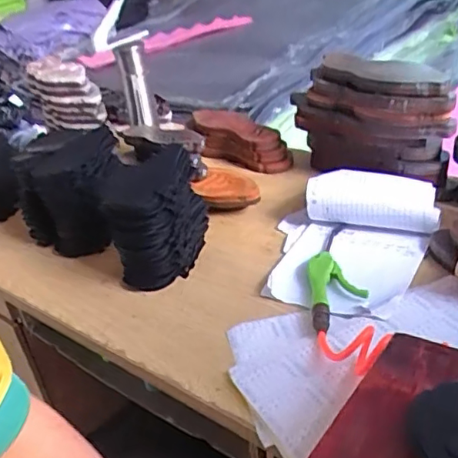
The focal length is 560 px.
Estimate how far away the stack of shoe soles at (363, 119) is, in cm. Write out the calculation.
Endpoints: (295, 121), (456, 121)
Real span ≈ 28.9 cm
Apparent span = 456 - 295 = 161 px
Distance from the camera = focal length * real span / apparent span = 560 * 28.9 / 161 = 100.5 cm
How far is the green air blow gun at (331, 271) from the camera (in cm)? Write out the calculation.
Endpoints: (323, 250), (365, 298)
Real span ≈ 9.0 cm
Apparent span = sqrt((365 - 323)^2 + (298 - 250)^2) = 64 px
Distance from the camera = focal length * real span / apparent span = 560 * 9.0 / 64 = 78.8 cm
